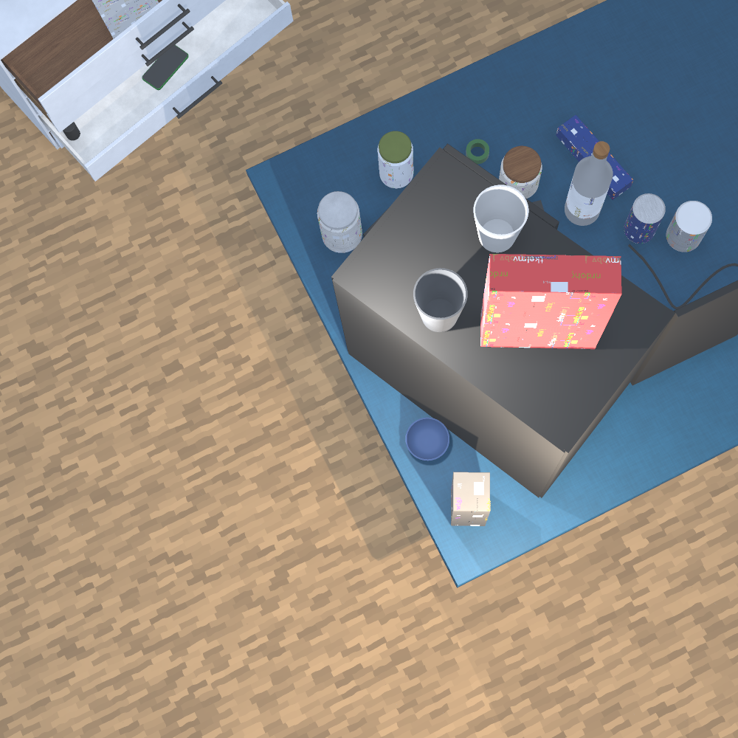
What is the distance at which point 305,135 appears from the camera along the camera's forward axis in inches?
140.68

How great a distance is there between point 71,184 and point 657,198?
1818 mm

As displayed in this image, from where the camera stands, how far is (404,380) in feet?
7.862

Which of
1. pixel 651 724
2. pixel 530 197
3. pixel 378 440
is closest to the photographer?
pixel 530 197

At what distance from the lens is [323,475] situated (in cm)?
331.0

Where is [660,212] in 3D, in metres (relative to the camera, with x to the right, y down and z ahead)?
(0.592, -0.319, 2.483)

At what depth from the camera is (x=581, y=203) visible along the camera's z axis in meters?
2.503

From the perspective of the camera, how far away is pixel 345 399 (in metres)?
3.362

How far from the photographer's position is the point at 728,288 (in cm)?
207.2

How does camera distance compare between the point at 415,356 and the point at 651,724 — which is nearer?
the point at 415,356

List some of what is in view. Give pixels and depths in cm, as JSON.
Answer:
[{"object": "jar", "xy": [395, 159], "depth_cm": 251.8}]

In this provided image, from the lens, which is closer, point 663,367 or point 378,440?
point 663,367

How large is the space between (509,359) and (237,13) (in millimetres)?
1919

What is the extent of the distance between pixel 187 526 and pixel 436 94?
134.7 cm

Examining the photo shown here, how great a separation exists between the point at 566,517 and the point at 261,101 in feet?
5.709

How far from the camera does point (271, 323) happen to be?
3.428 metres

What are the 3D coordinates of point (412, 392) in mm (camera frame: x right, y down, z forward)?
(86, 46, 2444)

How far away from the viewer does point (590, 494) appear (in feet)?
8.080
